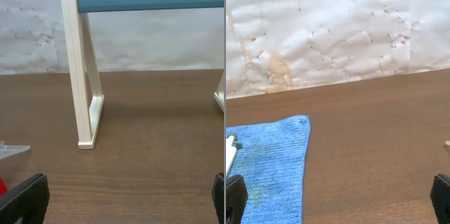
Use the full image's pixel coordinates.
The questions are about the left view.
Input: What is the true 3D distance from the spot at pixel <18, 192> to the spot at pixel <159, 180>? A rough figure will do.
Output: 25cm or so.
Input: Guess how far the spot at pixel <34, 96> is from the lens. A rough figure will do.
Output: Its depth is about 53cm.
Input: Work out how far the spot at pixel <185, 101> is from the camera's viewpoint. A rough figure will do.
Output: Looks like 46cm.
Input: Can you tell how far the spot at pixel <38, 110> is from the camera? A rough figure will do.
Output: 48cm, roughly.
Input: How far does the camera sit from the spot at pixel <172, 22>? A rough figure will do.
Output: 54cm.
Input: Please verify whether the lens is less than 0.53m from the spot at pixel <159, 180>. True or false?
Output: True
